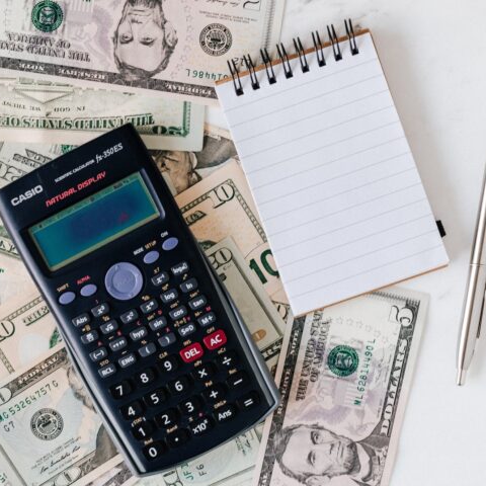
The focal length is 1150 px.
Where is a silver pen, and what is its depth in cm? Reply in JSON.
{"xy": [483, 246], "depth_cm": 57.8}
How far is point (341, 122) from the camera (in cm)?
57.8
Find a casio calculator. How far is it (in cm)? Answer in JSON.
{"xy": [138, 304], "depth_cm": 55.8}
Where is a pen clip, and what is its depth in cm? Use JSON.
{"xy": [482, 310], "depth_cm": 58.7}
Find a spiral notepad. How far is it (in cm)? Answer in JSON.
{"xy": [331, 169], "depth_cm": 57.8}
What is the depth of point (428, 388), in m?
0.593
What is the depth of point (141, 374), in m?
0.561
